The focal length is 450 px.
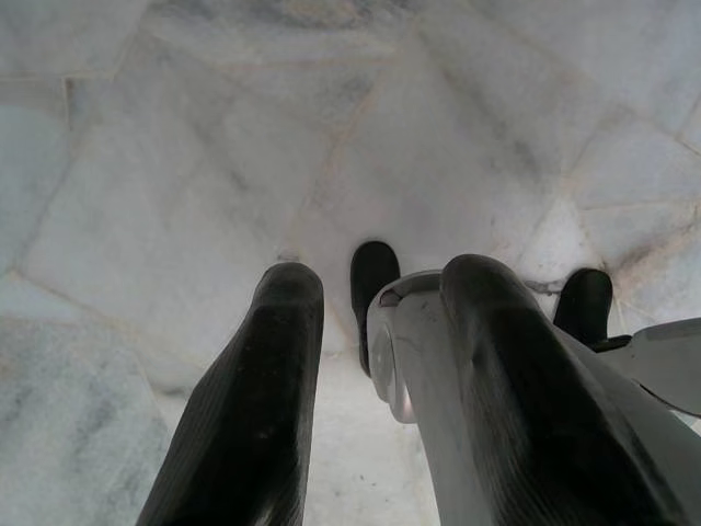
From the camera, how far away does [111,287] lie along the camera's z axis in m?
0.648

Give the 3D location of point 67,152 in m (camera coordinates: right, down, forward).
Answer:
(-0.410, -0.154, 0.635)

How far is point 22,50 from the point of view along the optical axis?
626 mm

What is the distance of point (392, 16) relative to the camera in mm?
628

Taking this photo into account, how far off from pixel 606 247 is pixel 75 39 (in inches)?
32.39

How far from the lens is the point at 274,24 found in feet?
2.055

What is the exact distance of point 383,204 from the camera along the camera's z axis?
0.644 m

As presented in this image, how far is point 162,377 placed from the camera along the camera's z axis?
0.657 meters

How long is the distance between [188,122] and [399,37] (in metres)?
0.323

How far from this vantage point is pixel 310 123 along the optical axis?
0.635 meters

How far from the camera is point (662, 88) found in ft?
2.123

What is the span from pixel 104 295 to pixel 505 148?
62.2 cm

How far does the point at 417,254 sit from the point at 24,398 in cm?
62.0

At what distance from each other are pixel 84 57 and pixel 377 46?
41.4 cm

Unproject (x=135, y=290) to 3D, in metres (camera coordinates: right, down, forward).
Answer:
(-0.319, 0.045, 0.649)

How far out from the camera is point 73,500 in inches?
26.42

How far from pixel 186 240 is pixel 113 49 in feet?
0.941

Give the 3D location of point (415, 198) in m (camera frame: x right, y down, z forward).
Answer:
(0.090, -0.089, 0.645)
